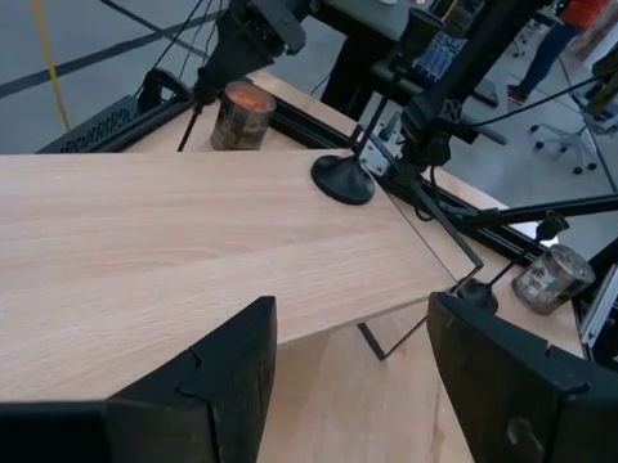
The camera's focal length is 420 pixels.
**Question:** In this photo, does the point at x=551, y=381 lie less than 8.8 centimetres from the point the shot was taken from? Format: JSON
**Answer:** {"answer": true}

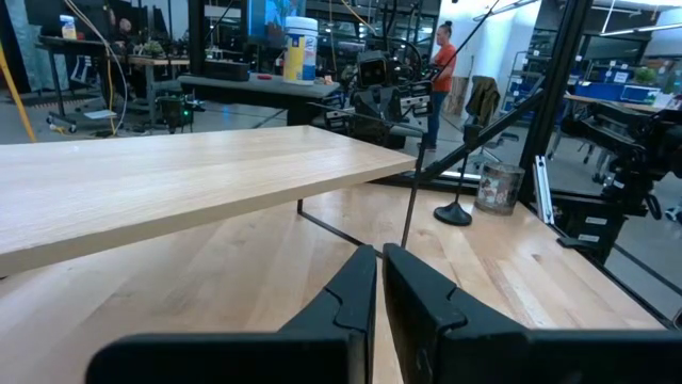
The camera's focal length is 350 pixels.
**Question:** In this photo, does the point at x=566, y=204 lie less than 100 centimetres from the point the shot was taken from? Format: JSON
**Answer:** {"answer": true}

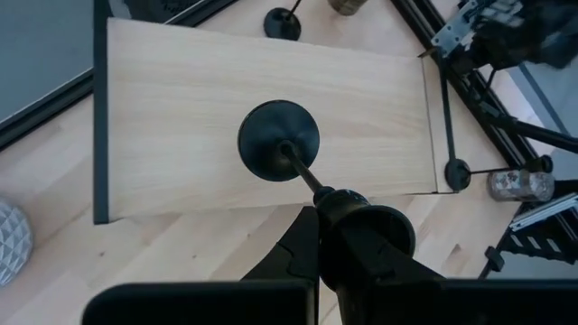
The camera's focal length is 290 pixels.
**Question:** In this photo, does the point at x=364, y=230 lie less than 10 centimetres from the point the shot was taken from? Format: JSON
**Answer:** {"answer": true}

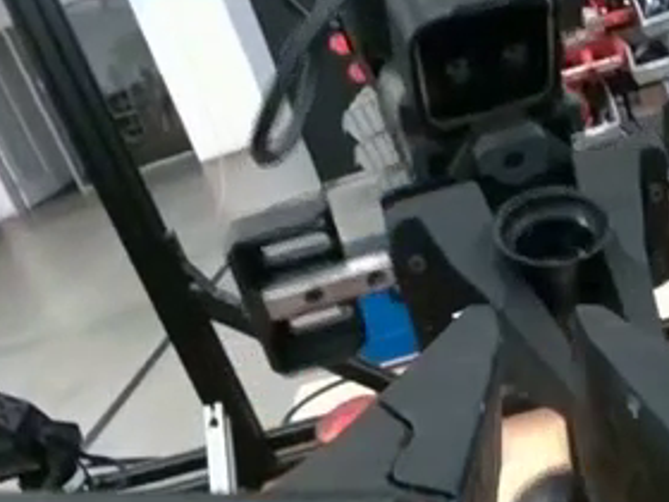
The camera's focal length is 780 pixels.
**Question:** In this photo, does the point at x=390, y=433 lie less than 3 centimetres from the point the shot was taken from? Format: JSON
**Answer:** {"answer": false}

